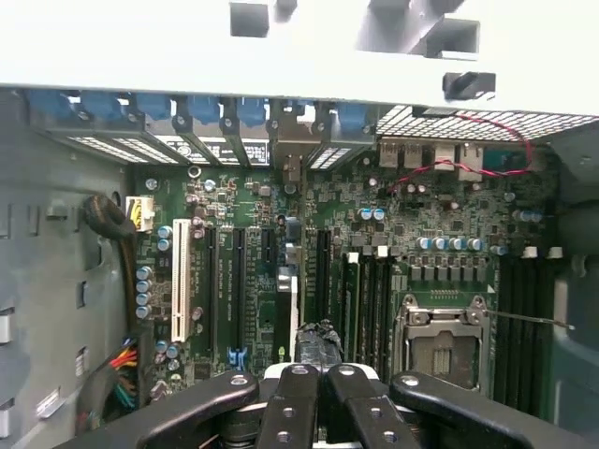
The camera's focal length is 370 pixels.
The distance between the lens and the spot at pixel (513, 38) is 30.2 cm.
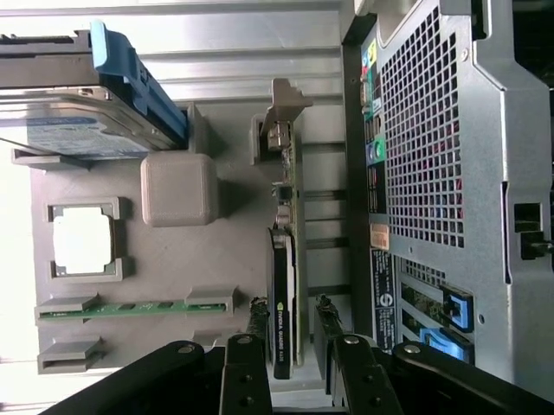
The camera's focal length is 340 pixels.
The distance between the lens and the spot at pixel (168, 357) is 9.4 cm.
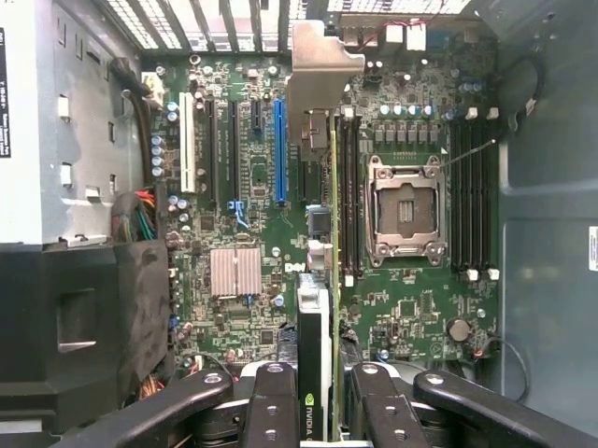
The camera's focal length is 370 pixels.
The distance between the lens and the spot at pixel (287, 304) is 34.0 cm.
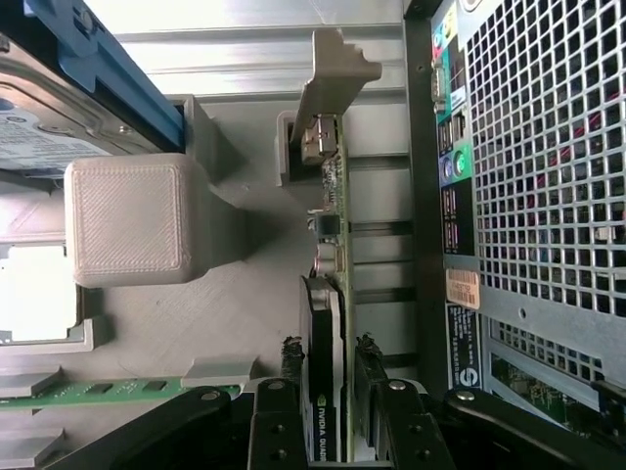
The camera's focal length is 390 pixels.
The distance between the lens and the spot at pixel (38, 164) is 17.5 cm.
